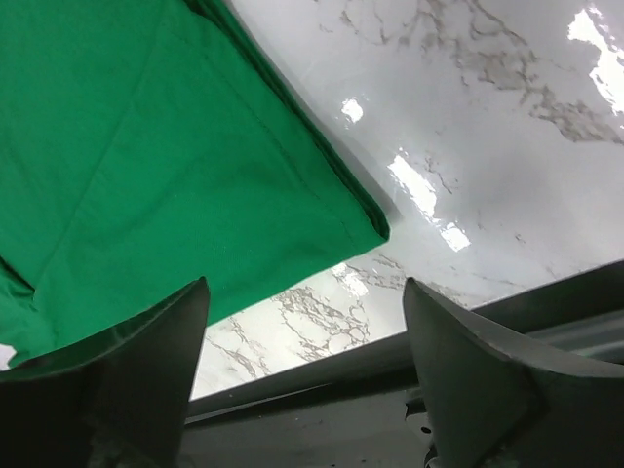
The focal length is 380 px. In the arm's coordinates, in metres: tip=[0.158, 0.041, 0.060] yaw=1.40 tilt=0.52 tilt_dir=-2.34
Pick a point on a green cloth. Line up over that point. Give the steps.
Green cloth: at (163, 165)
Where the gripper would land: (346, 231)
Error right in the picture ≈ -0.111 m
Error up in the picture ≈ 0.014 m
Picture right, in the arm's axes = (cos(yaw), sin(yaw)) = (cos(1.40), sin(1.40)) = (0.170, 0.985)
Picture up, in the arm's axes = (-sin(yaw), cos(yaw)) = (-0.985, 0.170)
Move = error right × picture right + error up × picture up = -0.111 × (0.170, 0.985) + 0.014 × (-0.985, 0.170) = (-0.033, -0.107) m
Goal = tip + move = (0.158, 0.041) + (-0.033, -0.107) = (0.125, -0.066) m
Distance to move = √((-0.033)² + (-0.107)²) = 0.112 m
Lined up before the move (within 0.02 m)? 0.112 ≥ 0.02, so no
